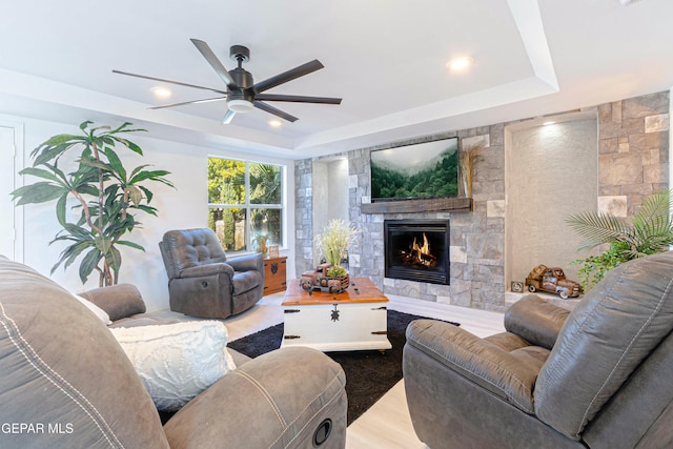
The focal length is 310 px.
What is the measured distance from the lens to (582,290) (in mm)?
3236

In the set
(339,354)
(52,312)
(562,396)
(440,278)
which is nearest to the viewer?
(52,312)

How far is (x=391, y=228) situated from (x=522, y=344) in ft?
9.24

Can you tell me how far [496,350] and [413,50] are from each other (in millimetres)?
2103

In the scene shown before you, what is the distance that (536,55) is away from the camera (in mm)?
2289

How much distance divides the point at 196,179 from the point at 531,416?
14.5 feet

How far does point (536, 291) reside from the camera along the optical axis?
3.52 meters

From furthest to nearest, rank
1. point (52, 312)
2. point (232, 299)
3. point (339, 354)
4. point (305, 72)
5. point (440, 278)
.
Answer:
point (440, 278)
point (232, 299)
point (339, 354)
point (305, 72)
point (52, 312)

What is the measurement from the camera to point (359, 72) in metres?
2.62

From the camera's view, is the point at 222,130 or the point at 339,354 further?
the point at 222,130

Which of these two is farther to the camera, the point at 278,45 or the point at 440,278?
the point at 440,278

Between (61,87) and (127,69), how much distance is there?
2.49 feet

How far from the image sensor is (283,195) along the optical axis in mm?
5582

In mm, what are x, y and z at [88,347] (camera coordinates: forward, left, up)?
(543, 438, -218)

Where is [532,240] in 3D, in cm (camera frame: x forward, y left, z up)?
(369, -236, -19)

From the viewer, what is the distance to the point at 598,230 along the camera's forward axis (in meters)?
2.67

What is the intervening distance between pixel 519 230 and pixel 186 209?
4351 millimetres

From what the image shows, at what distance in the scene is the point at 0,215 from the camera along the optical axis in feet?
9.84

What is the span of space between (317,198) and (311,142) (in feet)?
3.77

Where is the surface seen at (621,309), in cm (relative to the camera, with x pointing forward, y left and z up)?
(82, -76, -23)

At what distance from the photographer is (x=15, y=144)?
9.95 feet

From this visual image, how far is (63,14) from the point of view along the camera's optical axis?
1.84m

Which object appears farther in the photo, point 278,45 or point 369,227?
point 369,227
